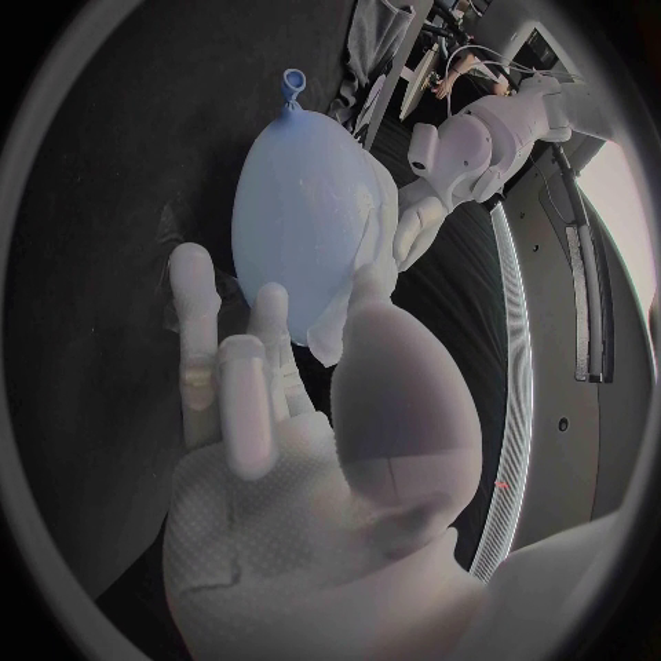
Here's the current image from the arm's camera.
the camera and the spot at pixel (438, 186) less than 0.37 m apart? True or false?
true

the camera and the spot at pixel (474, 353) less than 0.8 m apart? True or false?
false

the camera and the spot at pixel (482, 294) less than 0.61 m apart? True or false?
false

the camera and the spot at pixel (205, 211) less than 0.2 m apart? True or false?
true

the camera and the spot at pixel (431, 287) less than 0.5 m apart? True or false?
false

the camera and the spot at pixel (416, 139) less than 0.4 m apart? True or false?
true

